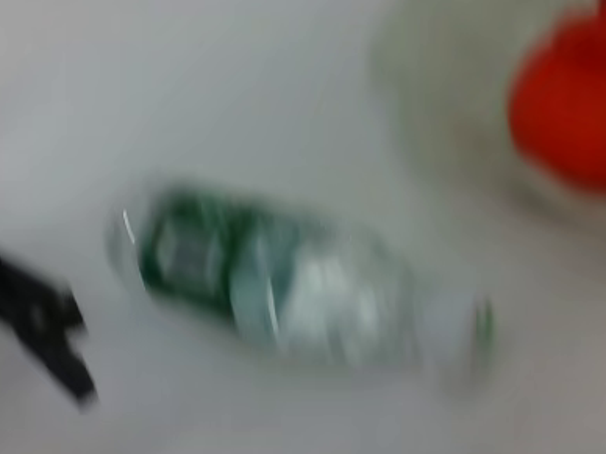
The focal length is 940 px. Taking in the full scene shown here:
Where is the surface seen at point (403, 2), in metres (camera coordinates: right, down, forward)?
(0.049, -0.111, 0.464)

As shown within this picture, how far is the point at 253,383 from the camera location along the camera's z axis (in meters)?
0.42

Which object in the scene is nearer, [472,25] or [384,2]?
[472,25]

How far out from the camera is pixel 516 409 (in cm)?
36.8

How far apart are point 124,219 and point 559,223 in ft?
0.64

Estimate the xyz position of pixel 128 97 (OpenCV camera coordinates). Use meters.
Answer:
(-0.112, -0.083, 0.601)

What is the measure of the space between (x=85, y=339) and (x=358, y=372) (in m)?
0.15

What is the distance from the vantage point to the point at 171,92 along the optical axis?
1.930ft

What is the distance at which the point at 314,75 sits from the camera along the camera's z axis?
548 millimetres

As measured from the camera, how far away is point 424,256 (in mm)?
432

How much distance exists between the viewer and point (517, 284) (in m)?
0.40

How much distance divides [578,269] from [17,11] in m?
0.51

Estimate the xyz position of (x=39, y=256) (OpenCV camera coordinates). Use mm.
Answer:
(-148, 17, 530)

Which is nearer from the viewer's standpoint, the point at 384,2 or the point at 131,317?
the point at 131,317

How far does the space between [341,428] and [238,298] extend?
6.7 cm

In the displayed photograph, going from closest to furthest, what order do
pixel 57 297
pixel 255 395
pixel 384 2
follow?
pixel 57 297
pixel 255 395
pixel 384 2

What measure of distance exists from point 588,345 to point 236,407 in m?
0.15

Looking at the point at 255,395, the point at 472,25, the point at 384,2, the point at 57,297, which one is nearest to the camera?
the point at 57,297

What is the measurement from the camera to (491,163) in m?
0.46

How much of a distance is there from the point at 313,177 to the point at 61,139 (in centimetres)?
19.3

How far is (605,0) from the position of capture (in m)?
0.38

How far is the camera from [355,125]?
0.51m

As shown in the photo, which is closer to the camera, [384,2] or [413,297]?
[413,297]
